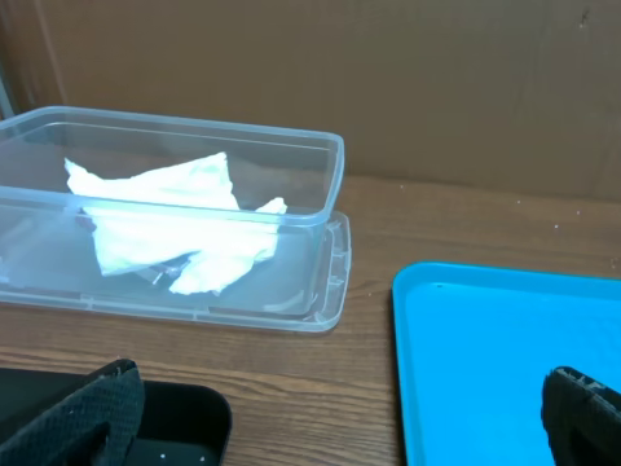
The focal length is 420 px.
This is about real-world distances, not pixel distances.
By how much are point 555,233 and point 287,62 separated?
403mm

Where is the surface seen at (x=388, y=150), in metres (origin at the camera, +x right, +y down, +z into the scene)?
(0.112, -0.117, 0.594)

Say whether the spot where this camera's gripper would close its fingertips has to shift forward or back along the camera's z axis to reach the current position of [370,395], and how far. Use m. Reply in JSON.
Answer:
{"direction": "forward", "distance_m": 0.190}

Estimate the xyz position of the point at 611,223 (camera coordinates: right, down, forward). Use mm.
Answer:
(395, -13, 518)

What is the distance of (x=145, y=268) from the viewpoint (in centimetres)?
35.8

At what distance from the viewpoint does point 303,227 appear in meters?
0.28

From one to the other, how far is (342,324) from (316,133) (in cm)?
19.3

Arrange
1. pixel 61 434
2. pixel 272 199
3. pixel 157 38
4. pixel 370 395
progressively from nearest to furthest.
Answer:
pixel 61 434, pixel 370 395, pixel 272 199, pixel 157 38

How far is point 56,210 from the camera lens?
303 mm

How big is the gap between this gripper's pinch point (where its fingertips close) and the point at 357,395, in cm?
20.7

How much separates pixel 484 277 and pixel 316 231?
195 mm

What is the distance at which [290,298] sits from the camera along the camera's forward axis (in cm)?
33.7

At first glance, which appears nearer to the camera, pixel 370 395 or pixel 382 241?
pixel 370 395

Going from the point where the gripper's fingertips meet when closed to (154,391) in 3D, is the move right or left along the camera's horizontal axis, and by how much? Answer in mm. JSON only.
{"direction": "left", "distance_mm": 93}

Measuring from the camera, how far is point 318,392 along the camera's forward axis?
28.7cm

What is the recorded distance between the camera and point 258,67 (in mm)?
565

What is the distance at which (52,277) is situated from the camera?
354 mm

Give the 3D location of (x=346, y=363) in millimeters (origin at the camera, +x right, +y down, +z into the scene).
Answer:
(27, 96, 309)

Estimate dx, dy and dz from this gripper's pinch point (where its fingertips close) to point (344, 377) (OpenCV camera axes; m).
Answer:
(0.018, 0.069, 0.203)

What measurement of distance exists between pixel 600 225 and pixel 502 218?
0.13 meters

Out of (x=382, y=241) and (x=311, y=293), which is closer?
(x=311, y=293)

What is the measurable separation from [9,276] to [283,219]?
0.24 metres

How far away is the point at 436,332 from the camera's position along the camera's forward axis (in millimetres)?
337

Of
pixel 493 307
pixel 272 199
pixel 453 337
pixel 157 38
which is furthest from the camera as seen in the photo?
pixel 157 38

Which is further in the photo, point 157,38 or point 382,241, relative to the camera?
point 157,38

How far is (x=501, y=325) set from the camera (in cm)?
34.5

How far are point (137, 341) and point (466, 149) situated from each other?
473 millimetres
